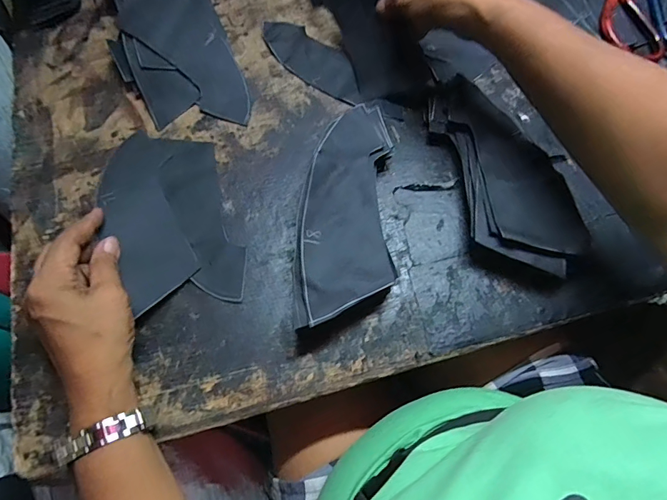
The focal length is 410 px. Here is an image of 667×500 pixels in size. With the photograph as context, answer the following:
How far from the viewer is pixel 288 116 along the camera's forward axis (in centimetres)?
41.8

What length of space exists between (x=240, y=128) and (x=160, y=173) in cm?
8.9

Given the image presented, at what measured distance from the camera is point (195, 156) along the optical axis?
1.296 ft

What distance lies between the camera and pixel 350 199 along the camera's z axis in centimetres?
34.3

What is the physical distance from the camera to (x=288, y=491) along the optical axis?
390 millimetres

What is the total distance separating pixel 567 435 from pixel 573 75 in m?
0.229

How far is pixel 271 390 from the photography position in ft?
1.056

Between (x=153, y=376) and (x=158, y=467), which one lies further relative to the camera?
(x=153, y=376)

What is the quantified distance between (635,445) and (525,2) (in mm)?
285

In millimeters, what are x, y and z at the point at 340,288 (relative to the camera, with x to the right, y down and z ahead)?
(5, 29, 317)

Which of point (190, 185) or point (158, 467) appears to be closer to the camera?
point (158, 467)

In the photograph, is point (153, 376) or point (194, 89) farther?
point (194, 89)

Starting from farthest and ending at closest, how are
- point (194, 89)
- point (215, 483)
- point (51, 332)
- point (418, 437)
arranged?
1. point (215, 483)
2. point (194, 89)
3. point (418, 437)
4. point (51, 332)

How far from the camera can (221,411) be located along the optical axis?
31.5 centimetres

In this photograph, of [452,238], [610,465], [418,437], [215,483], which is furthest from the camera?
[215,483]

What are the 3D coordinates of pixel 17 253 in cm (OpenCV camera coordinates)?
(-27.1, 0.3, 35.3)

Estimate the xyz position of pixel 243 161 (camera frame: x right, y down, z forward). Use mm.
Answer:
(-87, -85, 397)

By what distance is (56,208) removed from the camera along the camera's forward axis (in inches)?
14.68

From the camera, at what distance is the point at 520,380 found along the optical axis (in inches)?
15.22

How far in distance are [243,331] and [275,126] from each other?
0.677 feet

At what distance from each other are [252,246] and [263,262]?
1.8cm

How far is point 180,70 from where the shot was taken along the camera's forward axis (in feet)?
1.347

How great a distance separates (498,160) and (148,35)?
35.5 cm
